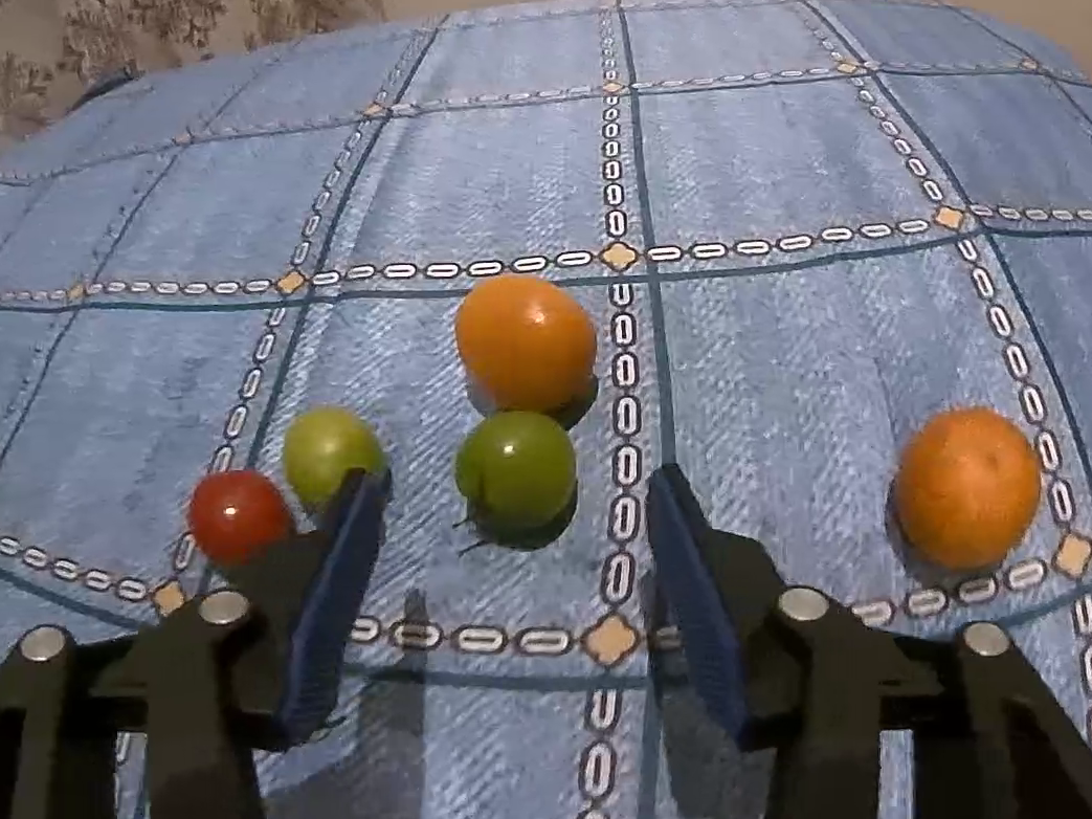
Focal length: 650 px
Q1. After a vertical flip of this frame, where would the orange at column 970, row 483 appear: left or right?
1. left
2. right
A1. 2

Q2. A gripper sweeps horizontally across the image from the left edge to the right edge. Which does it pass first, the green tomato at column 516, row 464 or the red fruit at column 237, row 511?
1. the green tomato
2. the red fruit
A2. 2

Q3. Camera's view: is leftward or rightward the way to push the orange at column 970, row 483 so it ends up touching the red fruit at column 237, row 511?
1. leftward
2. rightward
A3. 1

